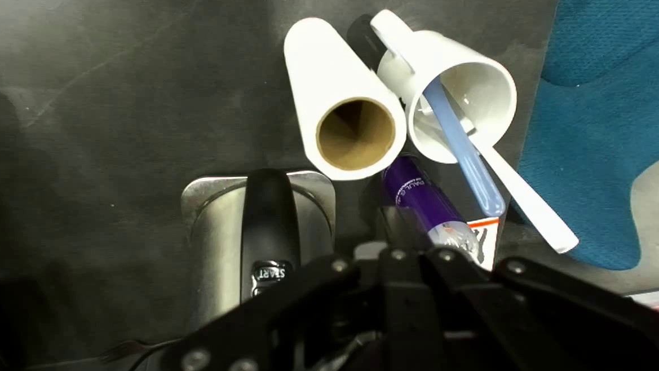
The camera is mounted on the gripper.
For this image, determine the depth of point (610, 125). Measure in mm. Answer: 968 millimetres
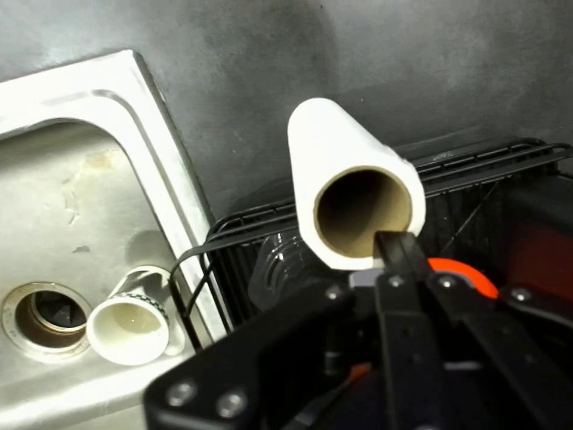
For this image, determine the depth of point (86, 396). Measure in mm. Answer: 622 millimetres
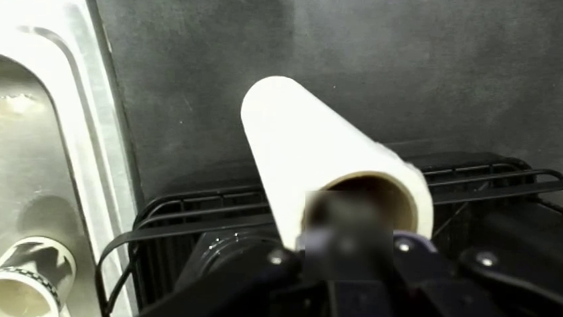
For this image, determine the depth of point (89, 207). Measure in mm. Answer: 363 millimetres
